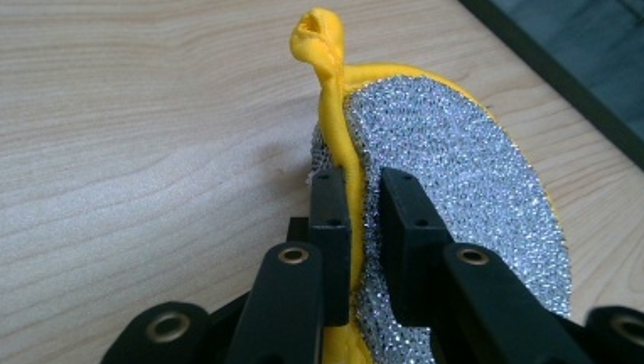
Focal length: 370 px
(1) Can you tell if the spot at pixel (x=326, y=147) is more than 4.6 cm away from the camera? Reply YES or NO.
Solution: YES
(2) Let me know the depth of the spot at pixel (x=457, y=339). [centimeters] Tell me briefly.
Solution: It's about 6.6 cm away.
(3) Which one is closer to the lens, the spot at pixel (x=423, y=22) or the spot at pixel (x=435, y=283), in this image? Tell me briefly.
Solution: Looks like the spot at pixel (x=435, y=283).
